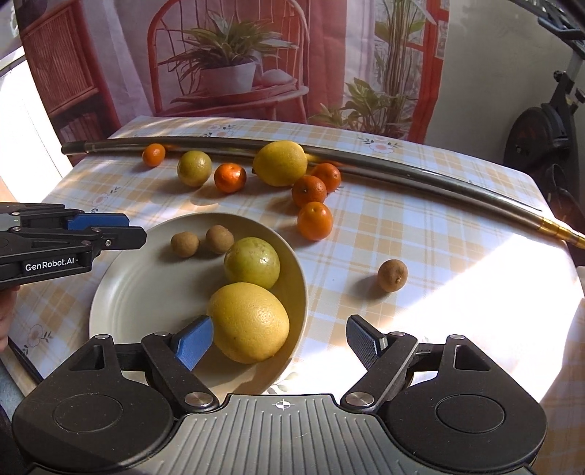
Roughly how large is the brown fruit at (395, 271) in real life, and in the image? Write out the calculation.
Actual size: about 2.9 cm
Endpoints: (380, 287), (404, 263)
Size in the image = sqrt((404 - 380)^2 + (287 - 263)^2) = 34 px
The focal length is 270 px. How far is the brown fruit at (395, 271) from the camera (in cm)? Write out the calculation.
Depth = focal length * actual size / size in the image = 270 * 2.9 / 34 = 23.0 cm
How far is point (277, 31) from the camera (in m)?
0.517
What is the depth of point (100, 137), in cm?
58.9
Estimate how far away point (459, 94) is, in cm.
91.4
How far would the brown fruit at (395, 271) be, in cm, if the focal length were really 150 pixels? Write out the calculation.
Depth = focal length * actual size / size in the image = 150 * 2.9 / 34 = 12.8 cm
